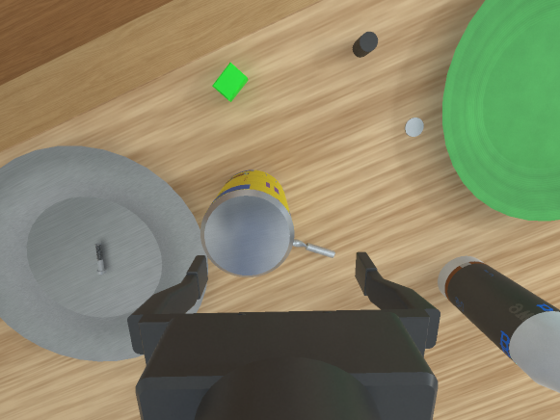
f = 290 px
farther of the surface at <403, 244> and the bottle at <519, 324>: the surface at <403, 244>
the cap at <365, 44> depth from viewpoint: 269 millimeters
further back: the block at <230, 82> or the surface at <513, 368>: the surface at <513, 368>
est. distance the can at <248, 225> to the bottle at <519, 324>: 252 millimeters
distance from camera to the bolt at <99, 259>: 330 millimeters
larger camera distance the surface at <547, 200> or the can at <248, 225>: the surface at <547, 200>
